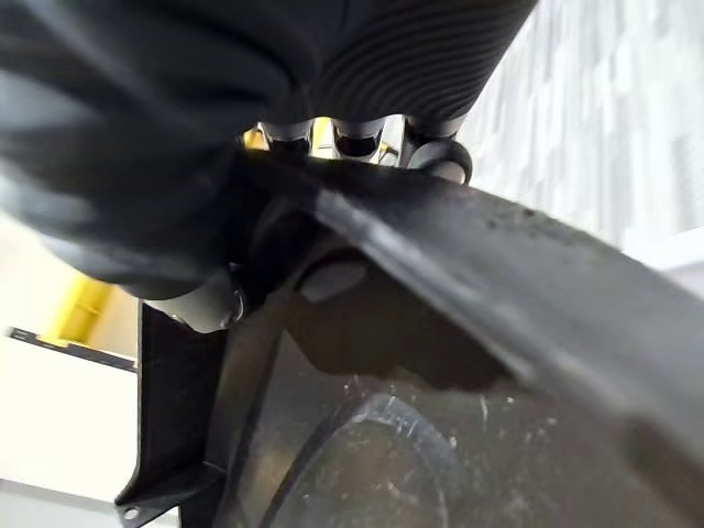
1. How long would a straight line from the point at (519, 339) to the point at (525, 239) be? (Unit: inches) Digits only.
0.9
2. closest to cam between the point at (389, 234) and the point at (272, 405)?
point at (389, 234)
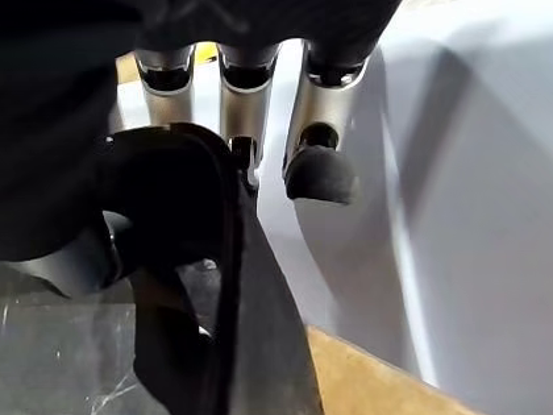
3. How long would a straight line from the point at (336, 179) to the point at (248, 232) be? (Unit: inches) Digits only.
2.1
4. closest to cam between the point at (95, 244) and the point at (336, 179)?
point at (95, 244)
